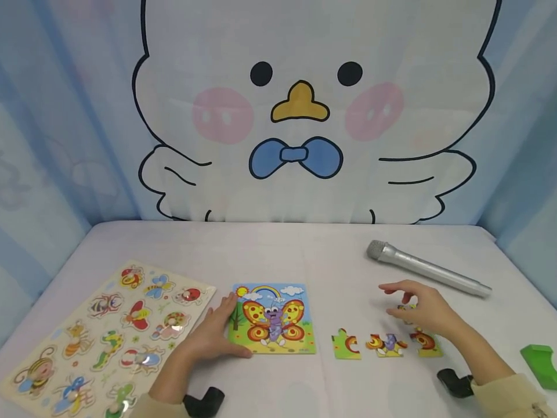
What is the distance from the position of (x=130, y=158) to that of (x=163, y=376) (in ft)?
1.485

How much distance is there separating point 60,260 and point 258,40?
0.616 meters

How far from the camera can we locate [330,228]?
737 mm

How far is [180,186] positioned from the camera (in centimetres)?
66.2

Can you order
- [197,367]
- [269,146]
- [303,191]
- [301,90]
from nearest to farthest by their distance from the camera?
1. [197,367]
2. [301,90]
3. [269,146]
4. [303,191]

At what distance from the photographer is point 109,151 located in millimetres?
576

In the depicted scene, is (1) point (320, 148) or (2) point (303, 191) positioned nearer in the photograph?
(1) point (320, 148)

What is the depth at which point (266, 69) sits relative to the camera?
18.84 inches

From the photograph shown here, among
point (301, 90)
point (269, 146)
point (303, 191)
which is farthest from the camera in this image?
point (303, 191)

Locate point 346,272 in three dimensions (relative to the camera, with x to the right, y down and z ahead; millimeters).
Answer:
(146, 151, 621)

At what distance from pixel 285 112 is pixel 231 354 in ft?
1.596

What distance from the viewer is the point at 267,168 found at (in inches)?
24.76

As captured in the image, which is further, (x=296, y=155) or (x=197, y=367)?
(x=296, y=155)

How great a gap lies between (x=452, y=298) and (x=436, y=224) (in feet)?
0.811

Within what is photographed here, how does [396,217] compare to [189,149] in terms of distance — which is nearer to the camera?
[189,149]

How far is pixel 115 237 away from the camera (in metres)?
0.660

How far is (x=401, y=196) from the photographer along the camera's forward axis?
70.2cm

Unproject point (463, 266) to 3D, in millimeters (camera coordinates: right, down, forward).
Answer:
(382, 130, 614)

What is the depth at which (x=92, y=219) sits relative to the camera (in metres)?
0.698

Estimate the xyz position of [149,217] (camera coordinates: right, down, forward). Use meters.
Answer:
(-0.331, 0.025, 0.695)

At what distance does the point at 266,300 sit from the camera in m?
0.547

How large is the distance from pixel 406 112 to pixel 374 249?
31.0 cm

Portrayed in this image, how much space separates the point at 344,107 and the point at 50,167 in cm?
59.4
